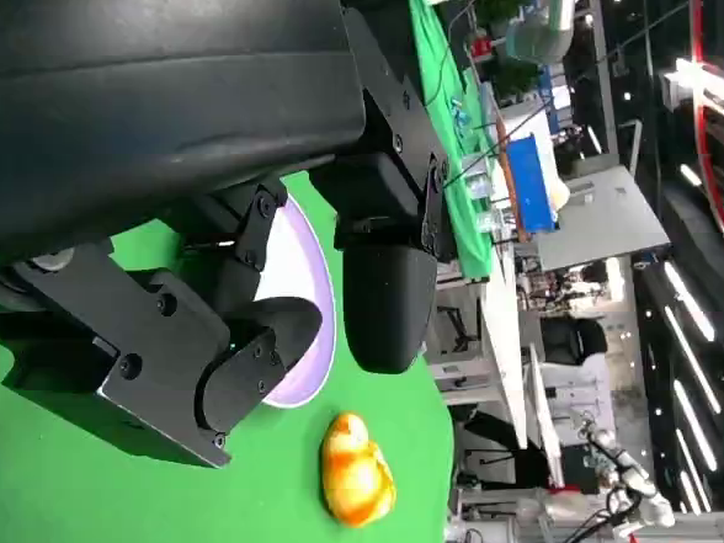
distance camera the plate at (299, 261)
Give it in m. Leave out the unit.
0.47
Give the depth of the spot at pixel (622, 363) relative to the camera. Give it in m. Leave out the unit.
4.25
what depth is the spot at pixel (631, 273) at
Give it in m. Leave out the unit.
4.27
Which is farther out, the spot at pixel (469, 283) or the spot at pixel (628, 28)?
spot at pixel (628, 28)
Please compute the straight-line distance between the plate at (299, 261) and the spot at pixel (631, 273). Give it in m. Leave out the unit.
4.54
